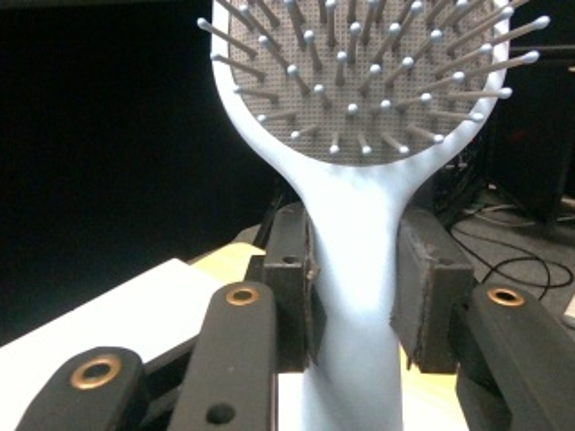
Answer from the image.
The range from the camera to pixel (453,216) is 1.7 m.
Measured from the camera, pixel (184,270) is 0.5 m away.
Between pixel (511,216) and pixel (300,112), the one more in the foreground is pixel (300,112).
